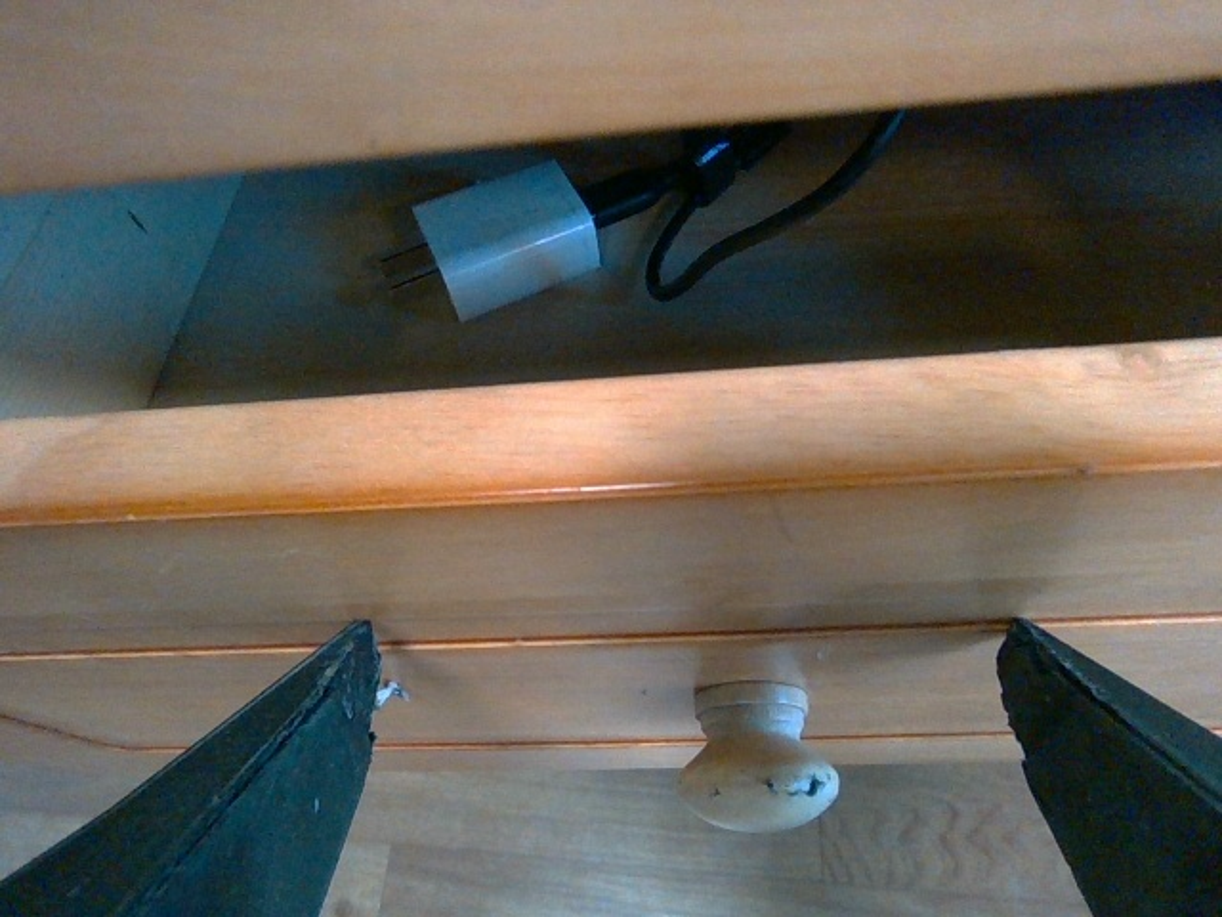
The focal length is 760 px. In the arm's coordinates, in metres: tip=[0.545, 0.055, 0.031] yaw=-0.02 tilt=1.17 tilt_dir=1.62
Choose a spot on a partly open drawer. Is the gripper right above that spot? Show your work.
Partly open drawer: pixel (611, 480)
Spot straight below the gripper: (671, 638)
Offset right in the image ≈ -0.003 m
Offset up in the image ≈ 0.000 m
Image right, in the arm's axes = (cos(yaw), sin(yaw)) = (cos(-0.02), sin(-0.02)) = (1.000, -0.020)
Image up, in the arm's axes = (-sin(yaw), cos(yaw)) = (0.020, 1.000)
Move = offset right × image right + offset up × image up = -0.003 × (1.000, -0.020) + 0.000 × (0.020, 1.000) = (-0.003, 0.000) m
New position = tip + move = (0.545, 0.055) + (-0.003, 0.000) = (0.542, 0.055) m
Distance to move = √((-0.003)² + 0.000²) = 0.003 m
Lined up (within 0.02 m)? 0.003 < 0.02, so yes
